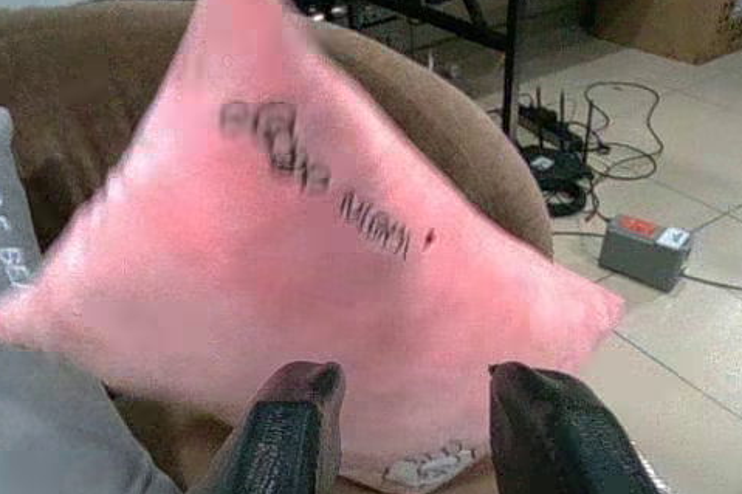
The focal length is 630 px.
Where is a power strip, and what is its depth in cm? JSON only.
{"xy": [648, 248], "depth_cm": 135.4}
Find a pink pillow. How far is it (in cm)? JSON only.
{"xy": [293, 264], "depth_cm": 36.5}
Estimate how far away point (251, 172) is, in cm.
33.2
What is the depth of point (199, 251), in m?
0.353
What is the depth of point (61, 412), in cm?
46.7
